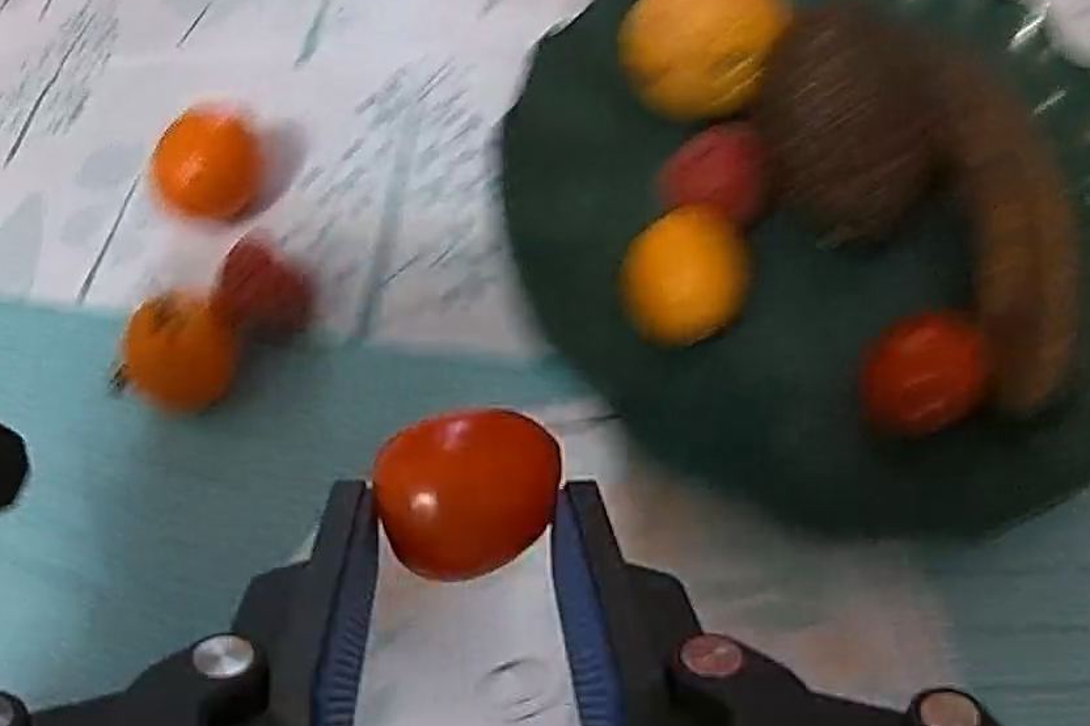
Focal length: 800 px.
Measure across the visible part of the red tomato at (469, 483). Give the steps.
Actual size: about 2.5 cm
Opposite edges: (446, 414), (497, 567)
Size in the image = sqrt((497 - 446)^2 + (567 - 414)^2) = 161 px
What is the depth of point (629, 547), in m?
0.210
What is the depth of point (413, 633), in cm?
21.0
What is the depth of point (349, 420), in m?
0.248
